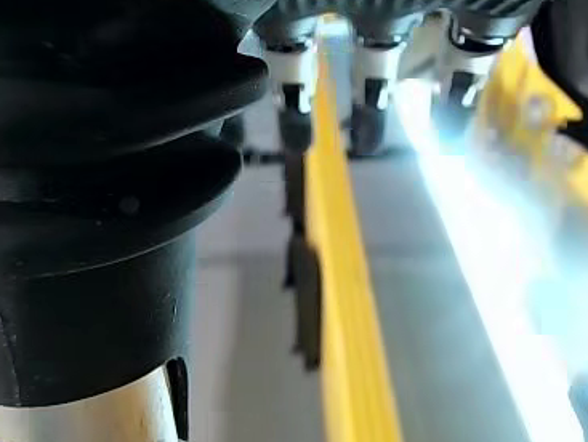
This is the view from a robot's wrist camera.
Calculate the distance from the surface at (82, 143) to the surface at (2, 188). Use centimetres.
My estimate is 1.3cm.
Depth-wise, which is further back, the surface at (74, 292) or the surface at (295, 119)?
That would be the surface at (295, 119).
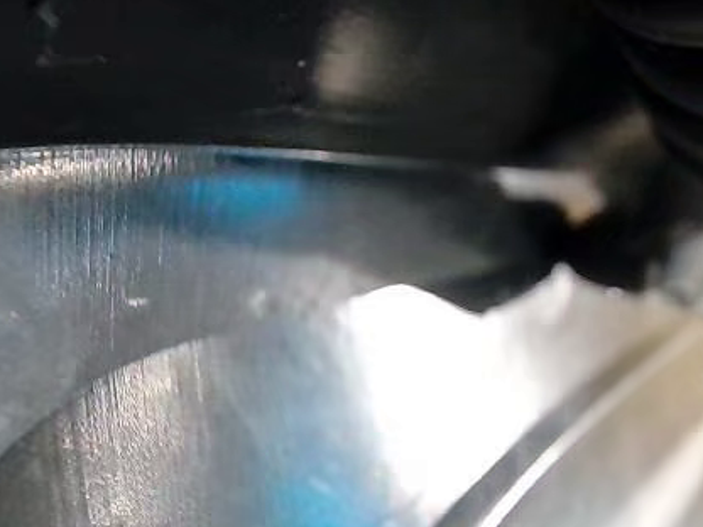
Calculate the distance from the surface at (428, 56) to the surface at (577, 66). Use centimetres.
My estimate is 3.6cm.
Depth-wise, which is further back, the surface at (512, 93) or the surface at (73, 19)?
That would be the surface at (512, 93).
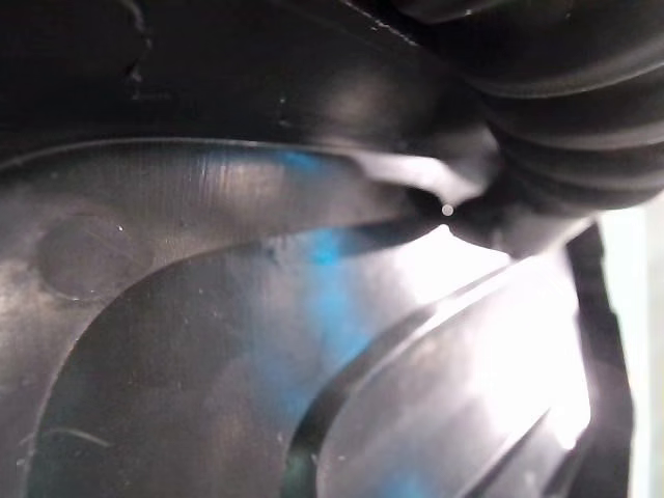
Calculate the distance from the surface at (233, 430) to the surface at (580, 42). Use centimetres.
My estimate is 13.9cm.
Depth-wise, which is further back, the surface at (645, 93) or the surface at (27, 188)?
That would be the surface at (27, 188).
